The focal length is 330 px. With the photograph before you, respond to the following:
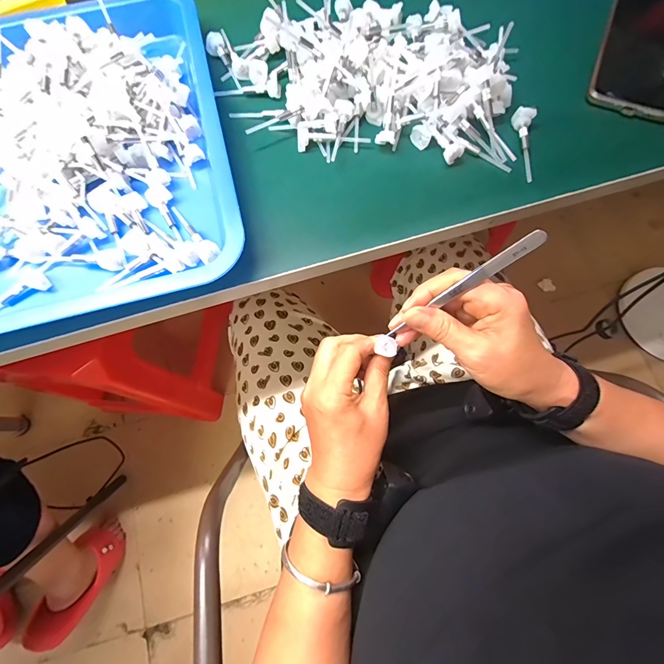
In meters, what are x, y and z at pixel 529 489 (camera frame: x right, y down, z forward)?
(0.139, 0.111, 0.234)

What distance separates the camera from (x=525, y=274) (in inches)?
39.65

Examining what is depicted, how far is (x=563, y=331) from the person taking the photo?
42.16 inches

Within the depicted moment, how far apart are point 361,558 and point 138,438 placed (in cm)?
89.3

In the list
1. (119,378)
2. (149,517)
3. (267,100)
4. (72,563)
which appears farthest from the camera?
(149,517)

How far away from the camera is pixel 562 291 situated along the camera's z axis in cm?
102.3

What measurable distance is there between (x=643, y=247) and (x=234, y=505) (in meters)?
1.43

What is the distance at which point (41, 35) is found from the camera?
0.28m

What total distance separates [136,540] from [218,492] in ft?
2.29

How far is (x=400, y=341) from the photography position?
0.911ft

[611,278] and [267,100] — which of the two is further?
[611,278]

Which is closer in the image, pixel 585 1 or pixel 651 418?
pixel 651 418

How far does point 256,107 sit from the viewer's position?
1.067ft

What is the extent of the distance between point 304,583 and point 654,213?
54.39 inches

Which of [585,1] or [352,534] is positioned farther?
[585,1]

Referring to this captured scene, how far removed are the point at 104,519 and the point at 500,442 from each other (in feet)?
3.36

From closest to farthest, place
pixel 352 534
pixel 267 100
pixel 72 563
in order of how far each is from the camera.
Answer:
pixel 352 534 < pixel 267 100 < pixel 72 563

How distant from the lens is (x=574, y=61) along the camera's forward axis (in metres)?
0.34

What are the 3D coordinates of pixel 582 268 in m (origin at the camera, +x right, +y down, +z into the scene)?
(0.745, -0.190, 0.994)

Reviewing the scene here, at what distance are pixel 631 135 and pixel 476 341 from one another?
1.029 ft

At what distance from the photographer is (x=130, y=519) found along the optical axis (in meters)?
0.90

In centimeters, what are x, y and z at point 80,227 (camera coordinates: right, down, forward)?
(-20.6, -8.5, 27.4)

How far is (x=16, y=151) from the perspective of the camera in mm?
267
